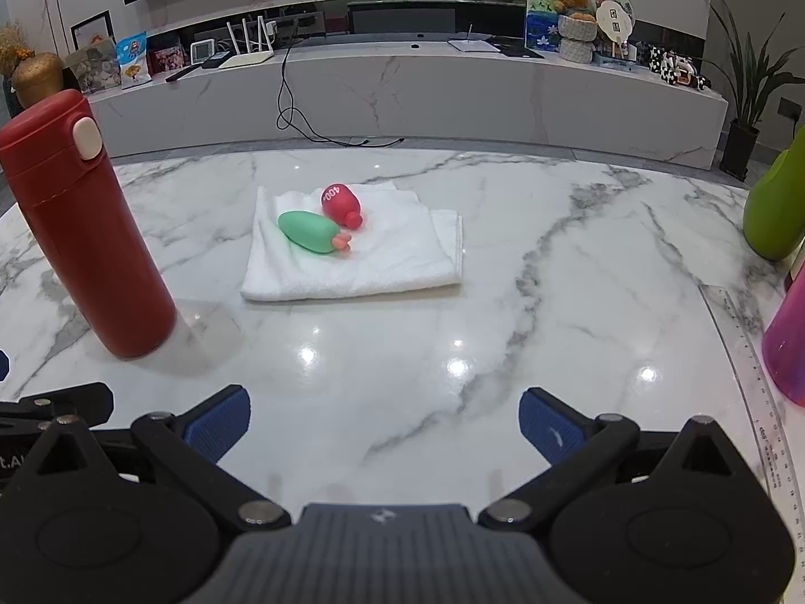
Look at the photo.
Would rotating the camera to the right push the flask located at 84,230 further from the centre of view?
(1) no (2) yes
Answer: 2
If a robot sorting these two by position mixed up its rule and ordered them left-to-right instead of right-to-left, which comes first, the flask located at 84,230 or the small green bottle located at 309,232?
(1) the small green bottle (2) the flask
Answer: 2
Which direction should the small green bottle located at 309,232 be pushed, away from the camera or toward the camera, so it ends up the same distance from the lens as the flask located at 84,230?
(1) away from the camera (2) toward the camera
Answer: 2
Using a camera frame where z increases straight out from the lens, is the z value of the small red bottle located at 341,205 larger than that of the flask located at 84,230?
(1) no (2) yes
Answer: 2
